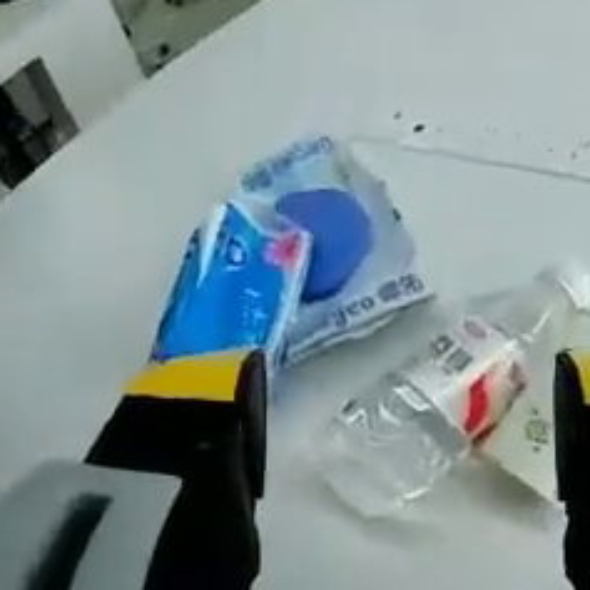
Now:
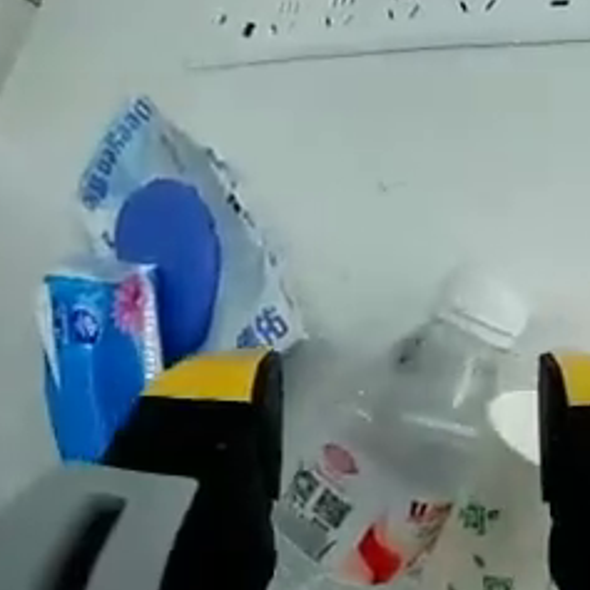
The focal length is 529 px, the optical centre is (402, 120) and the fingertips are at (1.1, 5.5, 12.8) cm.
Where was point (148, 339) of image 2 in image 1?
[296, 275]
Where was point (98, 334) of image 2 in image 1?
[243, 263]
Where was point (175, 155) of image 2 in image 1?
[347, 178]
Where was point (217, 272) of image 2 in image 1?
[365, 252]
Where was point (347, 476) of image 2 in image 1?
[476, 340]
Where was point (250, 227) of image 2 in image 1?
[406, 231]
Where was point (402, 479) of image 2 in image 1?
[512, 345]
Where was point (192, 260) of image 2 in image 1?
[347, 240]
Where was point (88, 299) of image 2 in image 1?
[246, 237]
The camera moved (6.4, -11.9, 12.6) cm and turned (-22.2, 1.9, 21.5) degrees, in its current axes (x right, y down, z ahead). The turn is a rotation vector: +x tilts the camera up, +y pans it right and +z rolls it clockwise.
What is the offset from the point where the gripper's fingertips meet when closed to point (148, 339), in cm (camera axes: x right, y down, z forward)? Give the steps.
In image 1: (296, 275)
Lens distortion: too large to triangulate
Depth by eye ≈ 23.1 cm
Right of the camera ≈ -13.0 cm
Down from the camera ≈ 11.3 cm
From the fingertips = (right, down, depth) - fingertips = (-13.0, 11.3, 23.1) - (1.1, 5.5, 12.8) = (-14.1, 5.8, 10.3) cm
Between the fingers? no
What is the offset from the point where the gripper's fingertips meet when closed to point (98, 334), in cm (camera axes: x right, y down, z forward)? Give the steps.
In image 1: (243, 263)
Lens distortion: too large to triangulate
Depth by eye ≈ 24.0 cm
Right of the camera ≈ -16.9 cm
Down from the camera ≈ 11.9 cm
From the fingertips = (right, down, depth) - fingertips = (-16.9, 11.9, 24.0) - (1.1, 5.5, 12.8) = (-18.0, 6.4, 11.2) cm
Between the fingers? no
